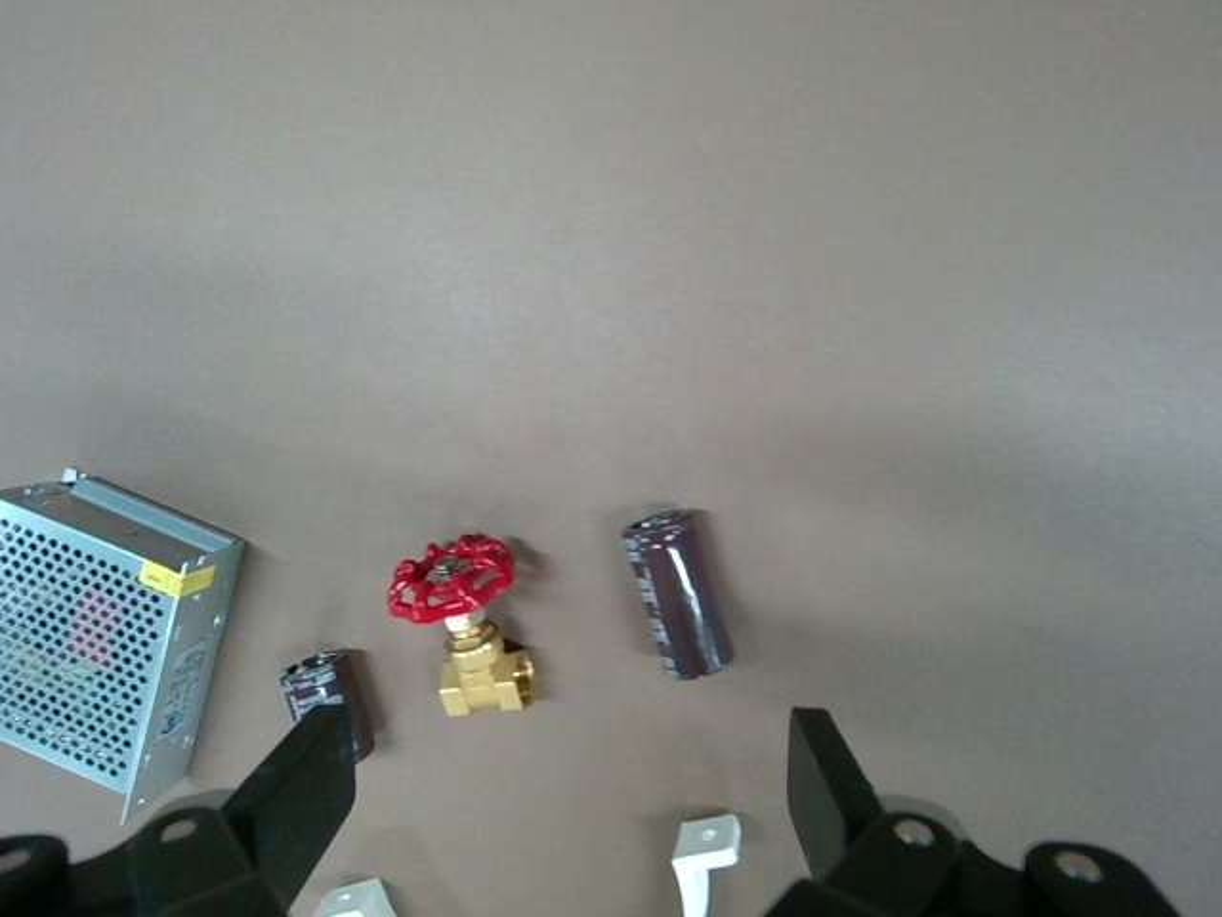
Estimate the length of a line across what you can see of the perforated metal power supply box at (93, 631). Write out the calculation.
Real size ≈ 12.5 cm
Endpoints: (59, 767), (130, 491)
Size in pixels = √((130 − 59)² + (767 − 491)²) = 285 px
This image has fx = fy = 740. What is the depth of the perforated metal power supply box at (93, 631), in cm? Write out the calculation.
Depth = focal length × real size ÷ size in pixels = 740 × 12.5 ÷ 285 = 32.5 cm
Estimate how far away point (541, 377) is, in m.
0.306
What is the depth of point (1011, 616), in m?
0.289
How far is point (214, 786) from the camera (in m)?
0.360
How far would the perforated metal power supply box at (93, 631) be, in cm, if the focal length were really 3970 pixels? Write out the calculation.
Depth = focal length × real size ÷ size in pixels = 3970 × 12.5 ÷ 285 = 174.1 cm
